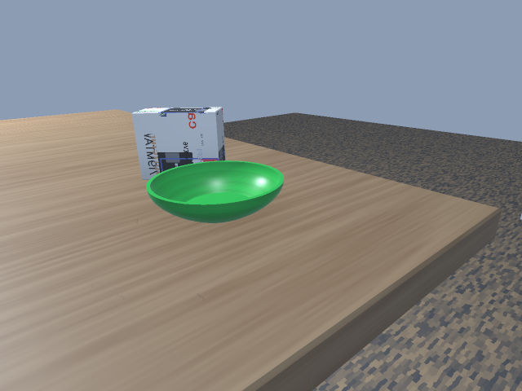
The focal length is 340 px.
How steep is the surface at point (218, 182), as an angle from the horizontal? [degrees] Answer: 37 degrees
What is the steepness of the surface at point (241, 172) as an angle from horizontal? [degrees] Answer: 56 degrees
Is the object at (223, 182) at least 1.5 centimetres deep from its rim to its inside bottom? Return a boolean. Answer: True
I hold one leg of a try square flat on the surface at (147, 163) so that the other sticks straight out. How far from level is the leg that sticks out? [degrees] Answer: 0 degrees
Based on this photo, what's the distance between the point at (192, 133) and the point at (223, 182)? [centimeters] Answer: 6.7 centimetres
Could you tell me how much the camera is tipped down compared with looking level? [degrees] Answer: 21 degrees
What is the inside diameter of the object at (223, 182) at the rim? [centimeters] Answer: 10.3 centimetres
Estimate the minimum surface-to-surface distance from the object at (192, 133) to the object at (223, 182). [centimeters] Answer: 2.7 centimetres
